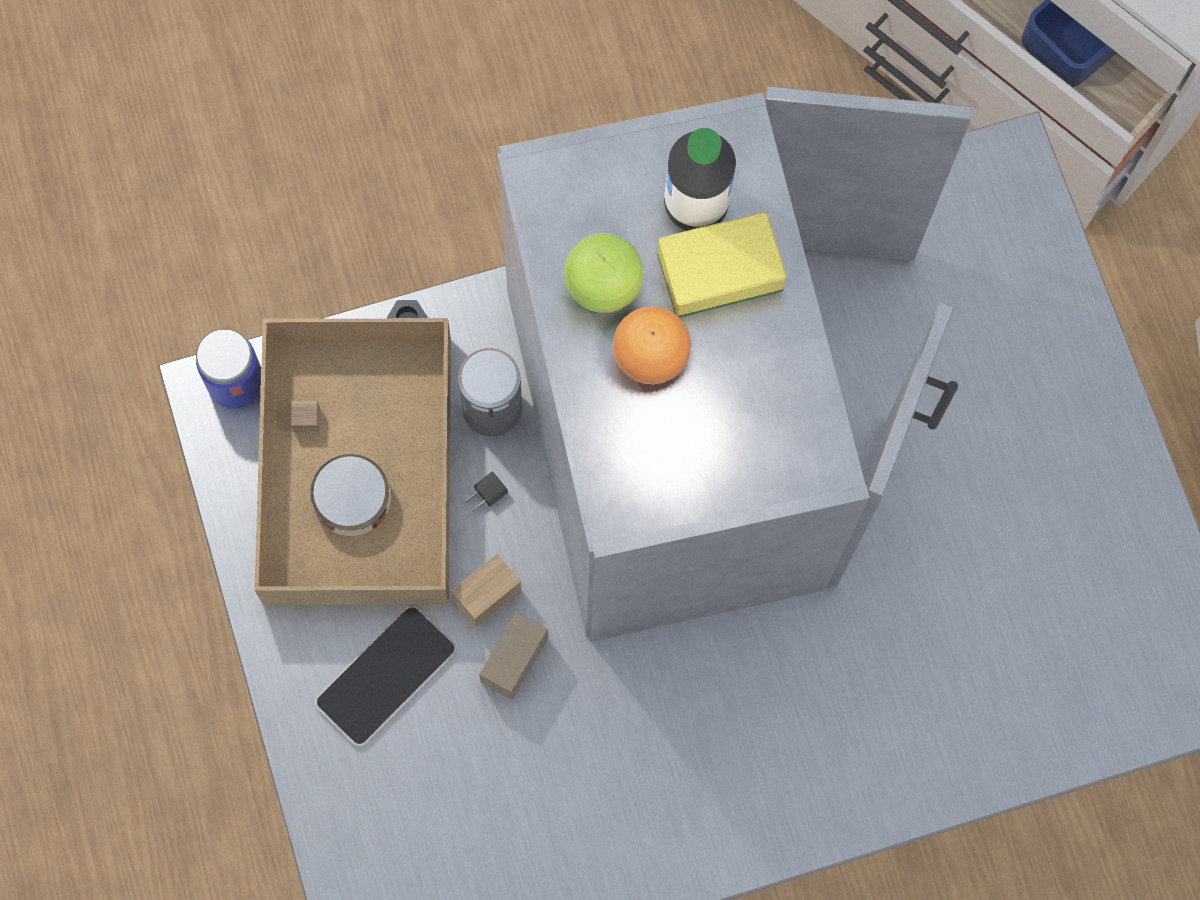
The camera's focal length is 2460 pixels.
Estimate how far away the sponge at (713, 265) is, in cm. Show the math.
Physical span ≈ 10.9 cm
Endpoints: (665, 278), (778, 250)
Span in pixels = √((778 - 665)² + (278 - 250)²) = 116 px
Depth = focal length × physical span / span in pixels = 2460 × 10.9 / 116 = 231.2 cm
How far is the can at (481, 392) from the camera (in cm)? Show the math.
Physical span ≈ 6.3 cm
Endpoints: (460, 394), (520, 390)
Span in pixels = √((520 - 460)² + (394 - 390)²) = 60 px
Depth = focal length × physical span / span in pixels = 2460 × 6.3 / 60 = 258.3 cm
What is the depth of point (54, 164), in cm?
370.1
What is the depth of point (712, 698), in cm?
263.0
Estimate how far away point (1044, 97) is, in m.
3.375
